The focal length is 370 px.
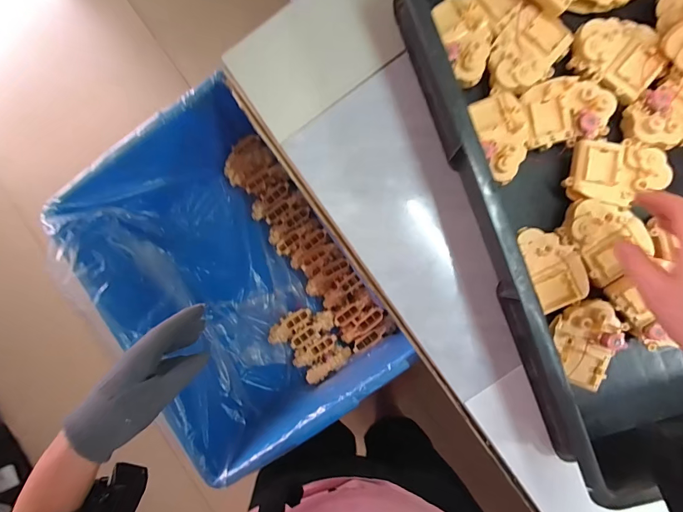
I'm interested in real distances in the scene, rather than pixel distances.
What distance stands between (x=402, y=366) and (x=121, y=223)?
1.772 feet

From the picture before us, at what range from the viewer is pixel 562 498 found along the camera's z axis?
0.48 metres

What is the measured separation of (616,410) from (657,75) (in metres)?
0.39

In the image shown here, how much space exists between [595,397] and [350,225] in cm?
35.8

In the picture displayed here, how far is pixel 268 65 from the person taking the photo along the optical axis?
0.48 m

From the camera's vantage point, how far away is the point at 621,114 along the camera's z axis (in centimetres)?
45.2

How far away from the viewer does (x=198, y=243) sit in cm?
76.9

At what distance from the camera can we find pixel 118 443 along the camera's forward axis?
0.29 metres

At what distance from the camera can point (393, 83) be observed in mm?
485

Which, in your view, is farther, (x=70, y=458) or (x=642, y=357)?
(x=642, y=357)

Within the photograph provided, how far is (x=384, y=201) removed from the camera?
473 mm

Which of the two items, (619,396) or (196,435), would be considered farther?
(196,435)

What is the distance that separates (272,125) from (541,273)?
369 millimetres

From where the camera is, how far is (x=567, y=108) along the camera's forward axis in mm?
438

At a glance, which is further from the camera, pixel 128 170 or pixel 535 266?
pixel 128 170

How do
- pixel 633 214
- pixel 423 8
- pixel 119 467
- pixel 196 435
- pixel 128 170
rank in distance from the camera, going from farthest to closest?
pixel 128 170 > pixel 196 435 > pixel 633 214 > pixel 423 8 > pixel 119 467

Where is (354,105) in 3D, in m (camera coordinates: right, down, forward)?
(0.013, -0.183, 0.467)

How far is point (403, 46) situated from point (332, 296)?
40.7 centimetres

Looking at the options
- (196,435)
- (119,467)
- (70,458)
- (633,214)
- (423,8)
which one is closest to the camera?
(70,458)

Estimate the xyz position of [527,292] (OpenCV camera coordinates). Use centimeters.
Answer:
(18.0, 3.7, 36.9)

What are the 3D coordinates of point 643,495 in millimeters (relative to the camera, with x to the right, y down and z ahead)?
(276, 221, 340)

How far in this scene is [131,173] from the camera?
614 millimetres

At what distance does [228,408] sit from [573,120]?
24.63 inches
